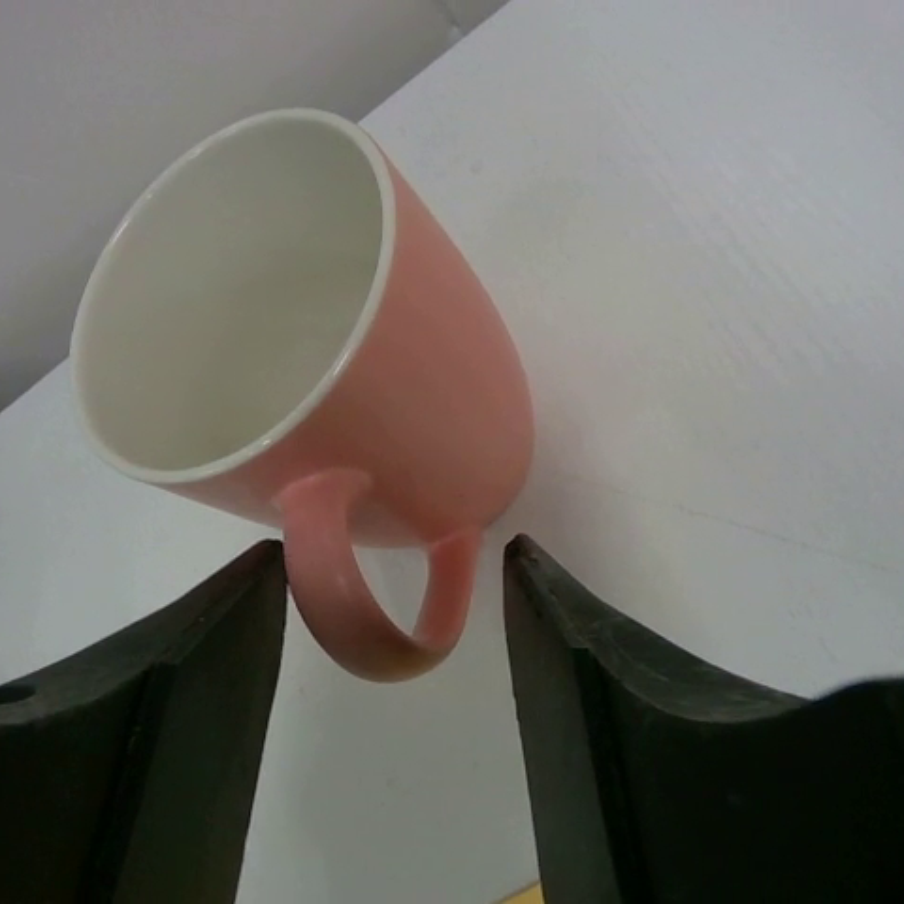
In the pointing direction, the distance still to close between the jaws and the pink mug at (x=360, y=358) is 0.009 metres.
